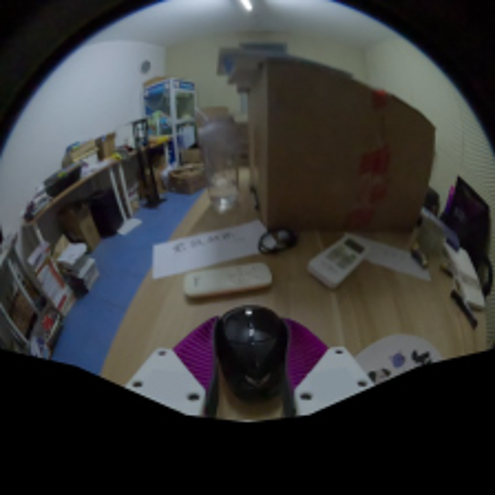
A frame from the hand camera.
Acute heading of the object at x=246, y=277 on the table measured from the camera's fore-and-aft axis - 80 deg
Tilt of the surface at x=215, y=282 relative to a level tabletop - 1 deg
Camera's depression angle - 38 deg
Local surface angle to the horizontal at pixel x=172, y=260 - 1 deg
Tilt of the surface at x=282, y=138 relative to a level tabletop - 90 deg
